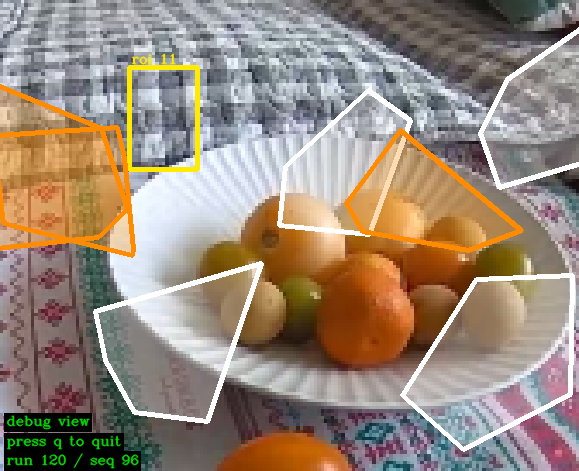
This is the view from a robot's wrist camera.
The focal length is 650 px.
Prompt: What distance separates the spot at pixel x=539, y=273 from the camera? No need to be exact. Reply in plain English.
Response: The camera sees the spot at pixel x=539, y=273 at a depth of 12 in.

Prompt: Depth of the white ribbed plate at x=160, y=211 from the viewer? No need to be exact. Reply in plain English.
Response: Looking through the camera, the white ribbed plate at x=160, y=211 is about 12 in away.

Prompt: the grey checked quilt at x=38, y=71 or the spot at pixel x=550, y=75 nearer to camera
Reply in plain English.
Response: Comparing the grey checked quilt at x=38, y=71 with the spot at pixel x=550, y=75, the nearer to the camera is the grey checked quilt at x=38, y=71.

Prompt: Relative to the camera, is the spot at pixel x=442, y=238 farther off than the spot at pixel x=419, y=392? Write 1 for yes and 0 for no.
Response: 1

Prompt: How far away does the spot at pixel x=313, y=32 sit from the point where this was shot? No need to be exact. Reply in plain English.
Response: The z-distance from the camera to the spot at pixel x=313, y=32 is 21 in.

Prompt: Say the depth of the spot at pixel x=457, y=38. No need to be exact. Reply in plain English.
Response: The spot at pixel x=457, y=38 has a depth from the camera of 24 in.

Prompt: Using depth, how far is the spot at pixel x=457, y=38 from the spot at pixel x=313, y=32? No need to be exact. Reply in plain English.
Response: The spot at pixel x=457, y=38 and the spot at pixel x=313, y=32 sit about 6 in from each other.

